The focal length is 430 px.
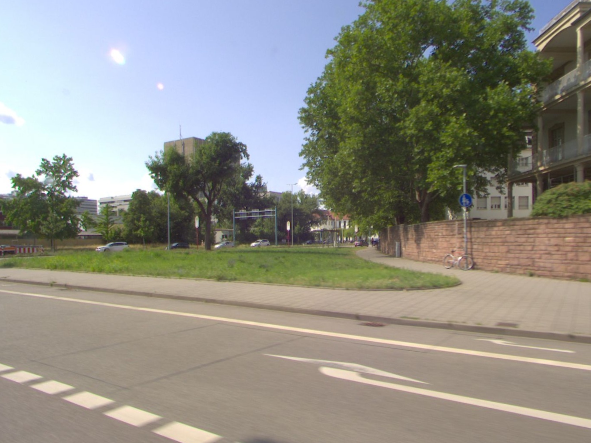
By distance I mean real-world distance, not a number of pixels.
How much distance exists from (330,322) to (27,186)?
251ft

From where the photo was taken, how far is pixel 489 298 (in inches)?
429

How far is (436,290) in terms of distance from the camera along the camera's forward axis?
12564 mm

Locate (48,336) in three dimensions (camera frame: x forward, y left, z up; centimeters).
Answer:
(736, 419, -189)

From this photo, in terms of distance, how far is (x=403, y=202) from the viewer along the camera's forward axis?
40730mm

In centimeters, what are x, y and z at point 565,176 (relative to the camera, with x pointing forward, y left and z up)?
(3188, -2060, 332)

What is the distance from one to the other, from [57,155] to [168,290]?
70.6 m

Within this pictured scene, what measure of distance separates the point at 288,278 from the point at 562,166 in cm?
2267

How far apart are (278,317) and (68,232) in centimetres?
6709

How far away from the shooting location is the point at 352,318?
30.1 ft

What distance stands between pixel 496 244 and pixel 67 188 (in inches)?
2769

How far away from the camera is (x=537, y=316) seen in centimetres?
852

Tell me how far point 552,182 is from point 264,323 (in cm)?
2864

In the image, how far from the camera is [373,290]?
12.5m

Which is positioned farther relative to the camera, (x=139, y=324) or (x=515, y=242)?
(x=515, y=242)

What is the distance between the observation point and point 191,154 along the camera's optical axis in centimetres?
3949

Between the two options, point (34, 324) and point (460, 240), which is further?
point (460, 240)

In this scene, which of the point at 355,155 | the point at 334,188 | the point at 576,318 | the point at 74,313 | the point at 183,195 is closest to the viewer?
the point at 576,318

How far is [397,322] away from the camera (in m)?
8.59

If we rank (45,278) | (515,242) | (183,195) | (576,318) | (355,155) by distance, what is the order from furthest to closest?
1. (183,195)
2. (355,155)
3. (45,278)
4. (515,242)
5. (576,318)

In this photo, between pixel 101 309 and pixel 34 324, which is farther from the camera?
pixel 101 309

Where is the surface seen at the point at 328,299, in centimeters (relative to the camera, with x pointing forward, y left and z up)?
(1116, -87, -199)

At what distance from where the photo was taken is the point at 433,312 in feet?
30.3
